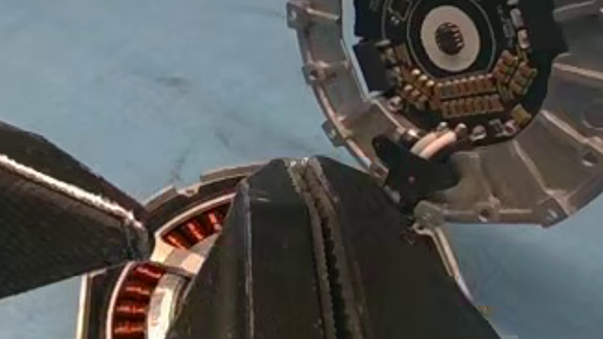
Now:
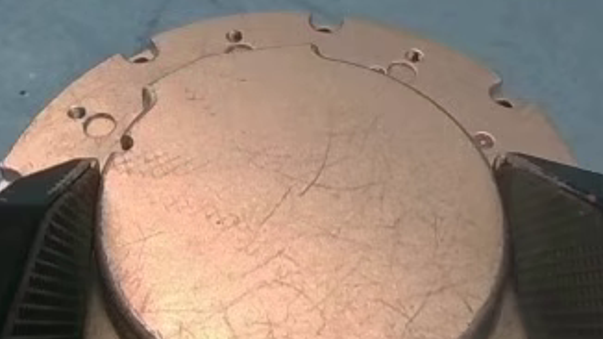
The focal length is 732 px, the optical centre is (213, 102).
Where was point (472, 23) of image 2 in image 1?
hidden
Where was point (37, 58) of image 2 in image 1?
hidden
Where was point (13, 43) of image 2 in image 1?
hidden
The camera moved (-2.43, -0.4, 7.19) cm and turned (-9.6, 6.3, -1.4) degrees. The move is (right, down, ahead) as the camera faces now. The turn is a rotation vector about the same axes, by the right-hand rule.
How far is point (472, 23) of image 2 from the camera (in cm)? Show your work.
Same point in image 1: hidden, so can't triangulate
Estimated depth ≈ 18.5 cm
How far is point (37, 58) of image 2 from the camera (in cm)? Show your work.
Same point in image 1: hidden, so can't triangulate
Estimated depth ≈ 17.5 cm
